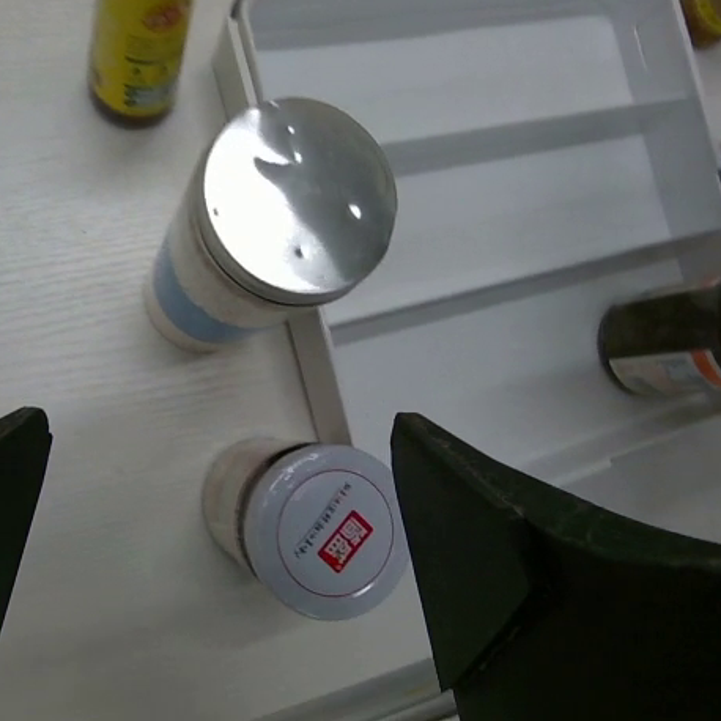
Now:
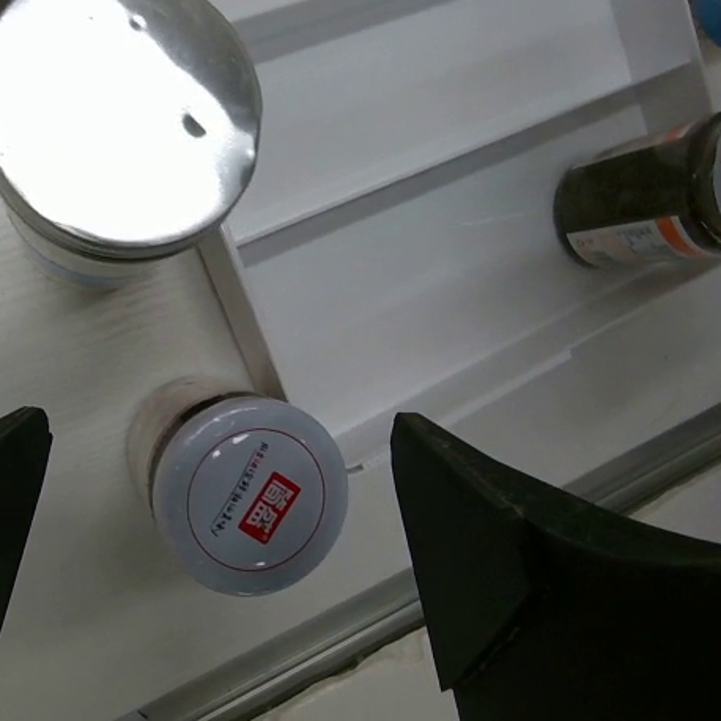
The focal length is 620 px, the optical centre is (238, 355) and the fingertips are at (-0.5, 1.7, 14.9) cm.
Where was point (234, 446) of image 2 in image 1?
[322, 481]
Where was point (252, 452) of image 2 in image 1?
[337, 490]
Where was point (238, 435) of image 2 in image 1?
[326, 472]
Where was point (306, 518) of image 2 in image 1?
[375, 557]
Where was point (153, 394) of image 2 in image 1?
[233, 447]
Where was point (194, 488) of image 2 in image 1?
[285, 513]
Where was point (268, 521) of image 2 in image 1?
[343, 553]
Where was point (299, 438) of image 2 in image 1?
[377, 484]
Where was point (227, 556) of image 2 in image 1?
[305, 578]
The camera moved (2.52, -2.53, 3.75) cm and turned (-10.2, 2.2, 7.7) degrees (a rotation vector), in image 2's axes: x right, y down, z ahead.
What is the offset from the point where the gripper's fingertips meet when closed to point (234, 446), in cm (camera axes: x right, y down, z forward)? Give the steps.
Same point in image 1: (322, 481)
Lens distortion: small
With the camera's turn undone = (322, 481) rotated by (10.2, -2.2, -7.7) degrees = (305, 358)
Parallax in y = 358 - 446 = -88 px
Pixels from centre = 358 - 355 = 3 px
Depth = (focal length * move down - pixels from centre * move ahead) / parallax = (620 * (-2.53) - 3 * 3.75) / (-88) = (-1568.6 - 11.25) / (-88) = -1579.85 / (-88) = 18.0 cm
Right of the camera = (x - centre x) * depth / focal length = (234 - 238) * 18.0 / 620 = -0.1 cm
Down from the camera = (y - centre y) * depth / focal length = (446 - 355) * 18.0 / 620 = 2.6 cm
From the fingertips = (right, down, depth) - fingertips = (-0.1, 2.6, 18.0) - (-0.5, 1.7, 14.9) = (0.4, 0.9, 3.1) cm
Between the fingers? no
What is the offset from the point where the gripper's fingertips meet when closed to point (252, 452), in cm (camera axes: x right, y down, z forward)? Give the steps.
Same point in image 1: (337, 490)
Lens distortion: small
With the camera's turn undone = (337, 490) rotated by (10.2, -2.2, -7.7) degrees = (320, 365)
Parallax in y = 365 - 452 = -87 px
Pixels from centre = 365 - 355 = 10 px
Depth = (focal length * move down - pixels from centre * move ahead) / parallax = (620 * (-2.53) - 10 * 3.75) / (-87) = (-1568.6 - 37.5) / (-87) = -1606.1 / (-87) = 18.5 cm
Right of the camera = (x - centre x) * depth / focal length = (252 - 238) * 18.5 / 620 = 0.4 cm
Down from the camera = (y - centre y) * depth / focal length = (452 - 355) * 18.5 / 620 = 2.9 cm
From the fingertips = (right, down, depth) - fingertips = (0.4, 2.9, 18.5) - (-0.5, 1.7, 14.9) = (0.9, 1.2, 3.6) cm
Between the fingers? no
